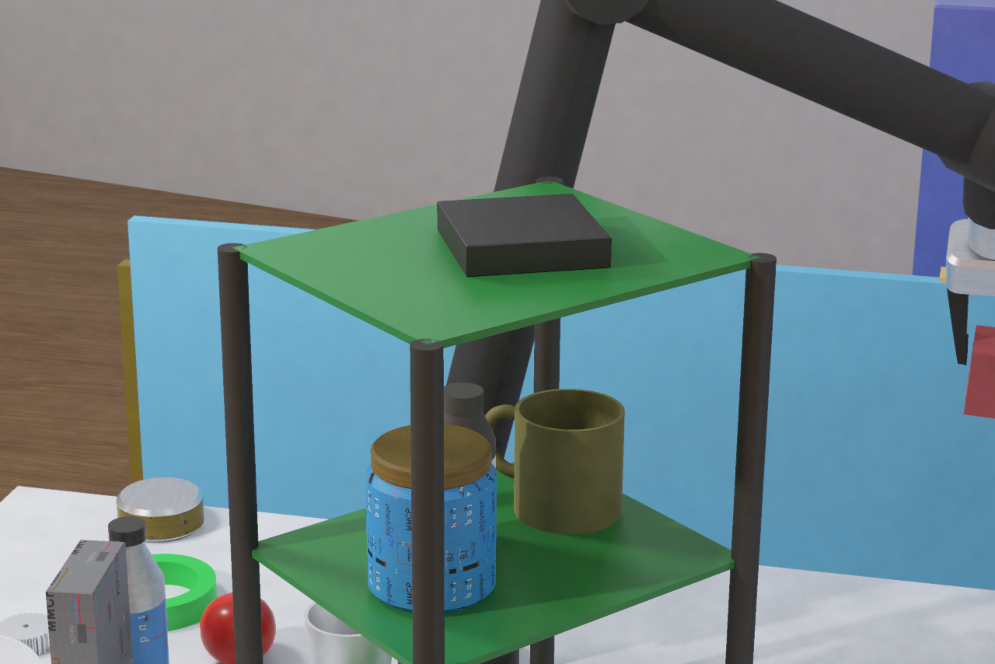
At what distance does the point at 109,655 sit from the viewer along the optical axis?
1.564 m

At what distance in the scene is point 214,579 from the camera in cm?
185.6

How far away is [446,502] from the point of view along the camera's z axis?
133.2 cm

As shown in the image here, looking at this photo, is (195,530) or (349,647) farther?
(195,530)

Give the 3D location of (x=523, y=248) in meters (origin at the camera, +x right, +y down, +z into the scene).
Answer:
(0.017, -0.055, 1.328)

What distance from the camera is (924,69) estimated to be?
1607mm

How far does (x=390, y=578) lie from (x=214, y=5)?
4117 mm

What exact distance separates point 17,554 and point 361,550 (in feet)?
2.033

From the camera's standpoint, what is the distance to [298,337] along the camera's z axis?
7.747 feet

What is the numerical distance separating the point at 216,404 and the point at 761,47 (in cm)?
104.7

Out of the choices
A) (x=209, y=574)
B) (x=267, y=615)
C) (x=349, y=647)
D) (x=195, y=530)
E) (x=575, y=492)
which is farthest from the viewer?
(x=195, y=530)

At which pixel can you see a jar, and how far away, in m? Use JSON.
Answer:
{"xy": [459, 518], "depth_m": 1.340}

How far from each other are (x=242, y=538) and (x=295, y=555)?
0.132 ft

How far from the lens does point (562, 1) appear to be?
1.554 m

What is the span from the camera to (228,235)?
7.664 ft

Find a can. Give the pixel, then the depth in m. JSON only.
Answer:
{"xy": [163, 507], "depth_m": 1.973}

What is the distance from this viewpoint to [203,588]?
184.1 cm

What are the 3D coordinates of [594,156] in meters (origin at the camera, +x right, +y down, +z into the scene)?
(0.237, -0.430, 4.968)

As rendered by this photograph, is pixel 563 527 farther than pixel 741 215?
No
